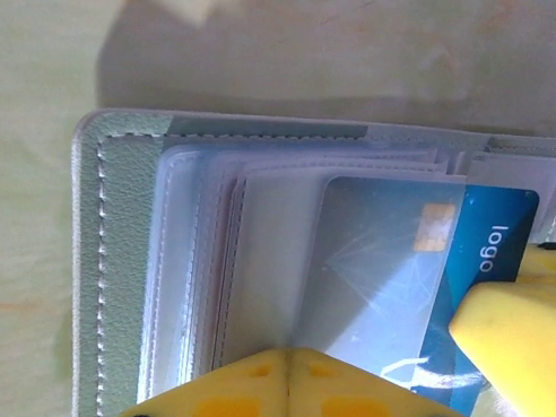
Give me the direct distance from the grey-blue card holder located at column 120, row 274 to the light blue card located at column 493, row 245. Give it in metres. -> 0.081 m
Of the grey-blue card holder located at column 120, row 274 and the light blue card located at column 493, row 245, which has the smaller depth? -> the grey-blue card holder
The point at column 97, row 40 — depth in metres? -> 0.063 m
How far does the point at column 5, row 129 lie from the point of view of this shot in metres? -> 0.061 m
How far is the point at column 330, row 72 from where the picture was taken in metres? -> 0.087 m
